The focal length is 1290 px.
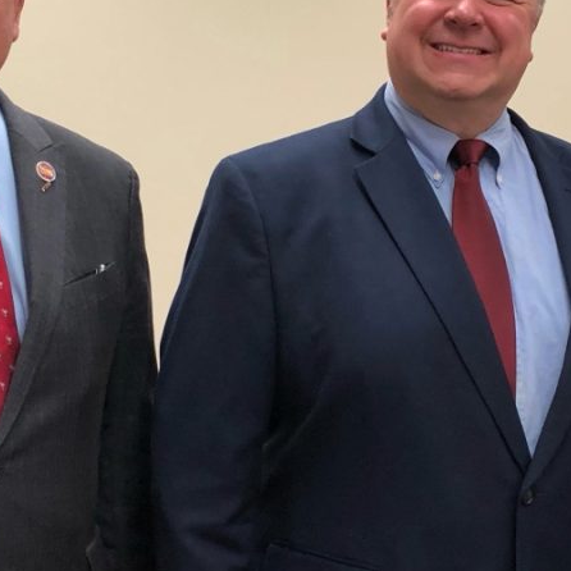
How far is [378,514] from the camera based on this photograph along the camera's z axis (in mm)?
1607

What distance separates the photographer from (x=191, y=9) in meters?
3.85

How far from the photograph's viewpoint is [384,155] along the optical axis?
5.60ft

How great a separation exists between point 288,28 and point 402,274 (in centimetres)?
242

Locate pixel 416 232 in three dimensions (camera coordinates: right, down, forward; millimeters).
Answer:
(169, -68, 1658)

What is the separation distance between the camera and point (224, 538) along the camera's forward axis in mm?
1653

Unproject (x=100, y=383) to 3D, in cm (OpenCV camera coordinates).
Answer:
(-24, 13, 170)

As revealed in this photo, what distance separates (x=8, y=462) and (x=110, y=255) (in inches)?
12.9

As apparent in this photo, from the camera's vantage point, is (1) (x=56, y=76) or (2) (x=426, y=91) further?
(1) (x=56, y=76)

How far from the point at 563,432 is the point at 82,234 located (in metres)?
0.68

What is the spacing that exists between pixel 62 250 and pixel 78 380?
0.17 metres

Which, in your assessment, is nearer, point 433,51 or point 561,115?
point 433,51

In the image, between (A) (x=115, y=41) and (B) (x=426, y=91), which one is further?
(A) (x=115, y=41)

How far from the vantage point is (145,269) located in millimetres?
1822

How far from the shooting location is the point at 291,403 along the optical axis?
168cm

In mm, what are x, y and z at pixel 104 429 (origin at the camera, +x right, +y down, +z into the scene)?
(-247, 197, 1782)

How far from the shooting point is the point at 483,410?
161 cm

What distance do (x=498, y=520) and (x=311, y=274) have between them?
1.28 ft

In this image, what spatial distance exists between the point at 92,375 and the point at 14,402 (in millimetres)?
131

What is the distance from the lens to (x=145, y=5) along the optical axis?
150 inches

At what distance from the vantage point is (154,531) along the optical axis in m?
1.71
